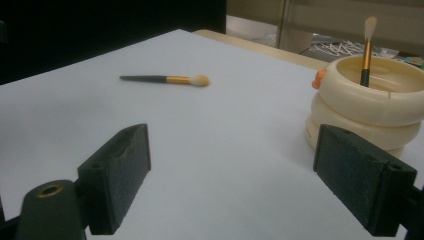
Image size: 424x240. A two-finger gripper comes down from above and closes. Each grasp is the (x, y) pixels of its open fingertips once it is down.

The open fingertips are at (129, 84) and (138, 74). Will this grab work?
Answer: No

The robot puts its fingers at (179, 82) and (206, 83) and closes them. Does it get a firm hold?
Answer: No

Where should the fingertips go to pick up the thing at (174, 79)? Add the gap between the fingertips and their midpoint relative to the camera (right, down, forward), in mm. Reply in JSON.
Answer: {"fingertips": [[164, 88], [173, 74]], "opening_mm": 53, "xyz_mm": [-81, -74, 417]}

